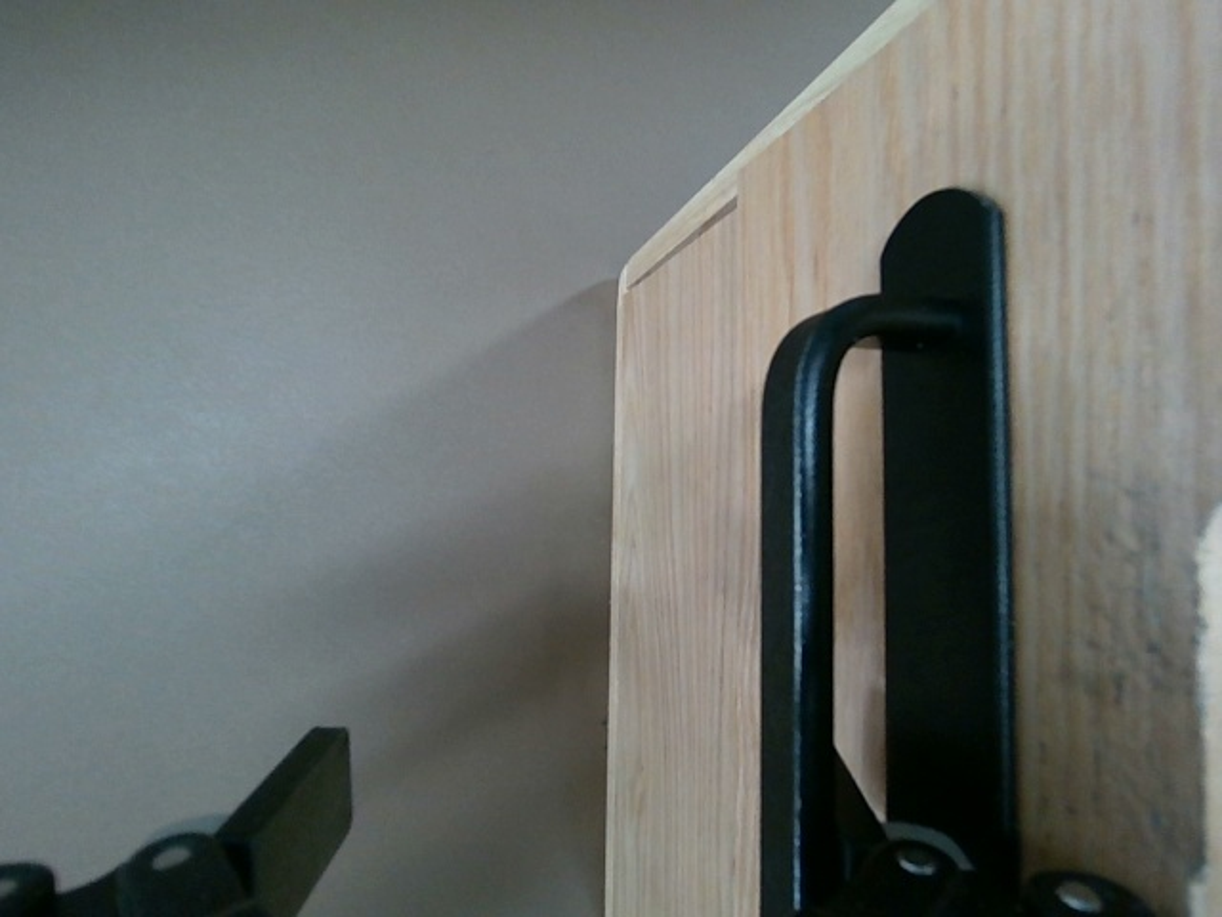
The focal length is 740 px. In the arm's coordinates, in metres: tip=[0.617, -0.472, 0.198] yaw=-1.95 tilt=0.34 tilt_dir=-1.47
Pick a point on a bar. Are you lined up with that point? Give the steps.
Bar: at (799, 629)
Where the gripper would land: (468, 583)
Gap right in the image ≈ 0.018 m
Gap up in the image ≈ 0.030 m (as if seen from straight overhead; perspective puts the point's pixel below the landing spot)
Image right, in the arm's axes = (cos(yaw), sin(yaw)) = (cos(-1.95), sin(-1.95)) = (-0.370, -0.929)
Image up, in the arm's axes = (-sin(yaw), cos(yaw)) = (0.929, -0.370)
Move = gap right × image right + gap up × image up = 0.018 × (-0.370, -0.929) + 0.030 × (0.929, -0.370) = (0.021, -0.028) m
Target = tip + move = (0.617, -0.472) + (0.021, -0.028) = (0.638, -0.500) m
Distance to move = √(0.021² + (-0.028)²) = 0.035 m
Lined up (within 0.02 m)? 0.035 ≥ 0.02, so no
